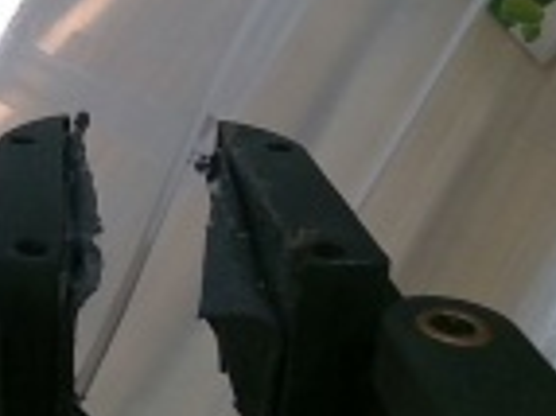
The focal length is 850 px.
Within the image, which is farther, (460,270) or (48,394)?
(460,270)

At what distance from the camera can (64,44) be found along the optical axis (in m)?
0.270

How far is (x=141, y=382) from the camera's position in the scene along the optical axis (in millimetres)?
249

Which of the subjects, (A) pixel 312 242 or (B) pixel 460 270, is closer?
(A) pixel 312 242

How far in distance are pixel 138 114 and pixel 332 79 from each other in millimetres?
64

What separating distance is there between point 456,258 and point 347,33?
0.079m

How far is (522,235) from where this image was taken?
285 millimetres

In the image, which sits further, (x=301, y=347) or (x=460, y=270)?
(x=460, y=270)

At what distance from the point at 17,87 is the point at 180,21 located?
5.8 centimetres

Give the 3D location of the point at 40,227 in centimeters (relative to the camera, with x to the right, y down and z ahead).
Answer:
(-2.3, 0.2, 8.1)

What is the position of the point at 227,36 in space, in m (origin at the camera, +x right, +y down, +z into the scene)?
(-0.017, -0.056, 0.278)

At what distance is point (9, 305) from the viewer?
76 millimetres

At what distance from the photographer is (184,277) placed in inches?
10.11

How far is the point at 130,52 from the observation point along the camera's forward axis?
0.892 feet

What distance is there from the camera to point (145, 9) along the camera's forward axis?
0.277m

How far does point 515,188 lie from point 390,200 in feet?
0.124

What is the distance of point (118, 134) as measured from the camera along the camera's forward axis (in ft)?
0.869

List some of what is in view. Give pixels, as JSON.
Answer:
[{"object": "thin clear wall", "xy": [145, 250]}]
